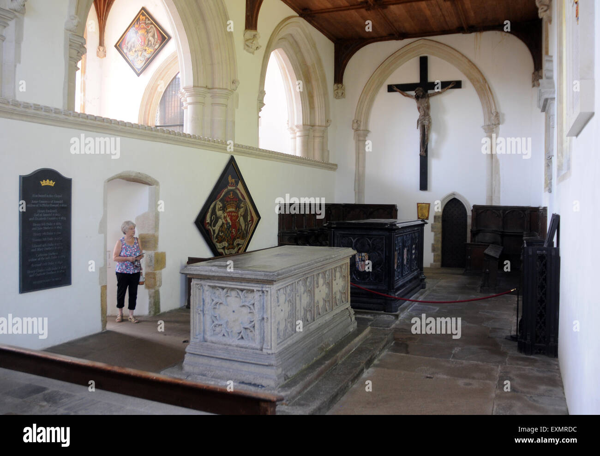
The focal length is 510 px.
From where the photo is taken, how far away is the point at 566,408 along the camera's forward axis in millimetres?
3527

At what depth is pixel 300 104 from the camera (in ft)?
39.9

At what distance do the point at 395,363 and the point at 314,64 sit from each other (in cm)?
891

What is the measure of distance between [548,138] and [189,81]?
5.50m

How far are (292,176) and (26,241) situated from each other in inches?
245

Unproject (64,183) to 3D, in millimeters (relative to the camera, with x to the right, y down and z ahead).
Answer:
(-2409, -460, 5230)

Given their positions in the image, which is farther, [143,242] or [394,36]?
[394,36]

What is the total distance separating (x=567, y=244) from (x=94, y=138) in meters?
4.74

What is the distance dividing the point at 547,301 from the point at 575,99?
249cm

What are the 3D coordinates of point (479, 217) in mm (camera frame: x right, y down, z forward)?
(3927, -238, 11203)

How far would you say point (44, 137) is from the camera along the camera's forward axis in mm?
5031

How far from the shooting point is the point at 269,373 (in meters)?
3.42

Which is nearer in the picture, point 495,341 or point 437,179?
point 495,341

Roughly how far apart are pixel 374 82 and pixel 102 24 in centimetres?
692

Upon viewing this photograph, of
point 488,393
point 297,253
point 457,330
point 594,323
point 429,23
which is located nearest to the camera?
point 594,323

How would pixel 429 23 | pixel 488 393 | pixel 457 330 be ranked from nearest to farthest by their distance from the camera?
pixel 488 393 < pixel 457 330 < pixel 429 23

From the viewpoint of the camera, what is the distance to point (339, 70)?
1284 centimetres

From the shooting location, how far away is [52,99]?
5.28m

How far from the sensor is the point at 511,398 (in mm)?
3730

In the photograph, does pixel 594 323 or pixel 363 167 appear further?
pixel 363 167

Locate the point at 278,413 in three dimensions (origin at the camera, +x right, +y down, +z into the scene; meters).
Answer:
(-0.14, 1.15, 3.19)

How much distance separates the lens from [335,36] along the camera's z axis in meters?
12.5

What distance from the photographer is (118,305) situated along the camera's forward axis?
621 centimetres
